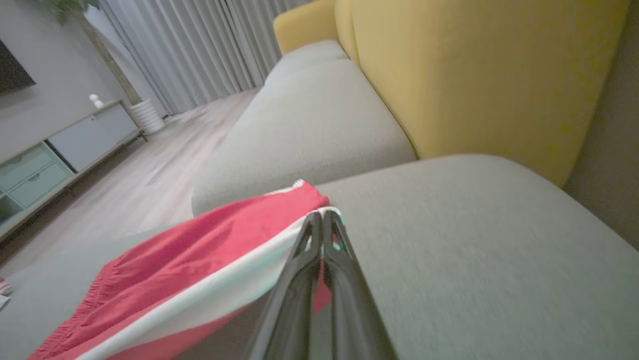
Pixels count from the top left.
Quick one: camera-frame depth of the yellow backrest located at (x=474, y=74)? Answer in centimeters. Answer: Depth: 37.9cm.
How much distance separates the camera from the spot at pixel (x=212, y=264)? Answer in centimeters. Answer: 27.8cm, roughly.
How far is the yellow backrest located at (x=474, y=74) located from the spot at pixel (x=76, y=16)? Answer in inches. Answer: roughly 145.6in
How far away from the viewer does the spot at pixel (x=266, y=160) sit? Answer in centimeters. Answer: 58.6cm or so.
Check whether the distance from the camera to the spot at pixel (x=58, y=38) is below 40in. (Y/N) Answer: N.
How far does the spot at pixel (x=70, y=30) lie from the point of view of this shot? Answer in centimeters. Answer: Roughly 238.8cm from the viewpoint.
